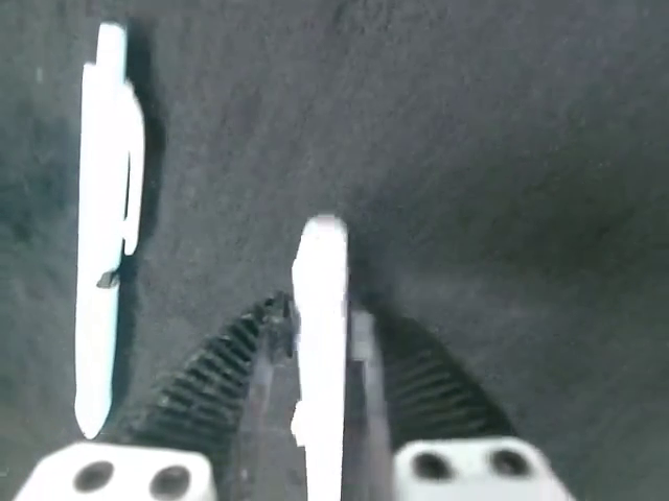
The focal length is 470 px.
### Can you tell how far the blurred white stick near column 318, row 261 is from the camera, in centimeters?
11.9 centimeters

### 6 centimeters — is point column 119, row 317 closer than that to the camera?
no

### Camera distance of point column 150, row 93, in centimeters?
12.0 centimeters

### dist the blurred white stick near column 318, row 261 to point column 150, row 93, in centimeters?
6.0 centimeters

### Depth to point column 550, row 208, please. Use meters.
0.128 meters

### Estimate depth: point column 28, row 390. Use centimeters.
17.3 centimeters

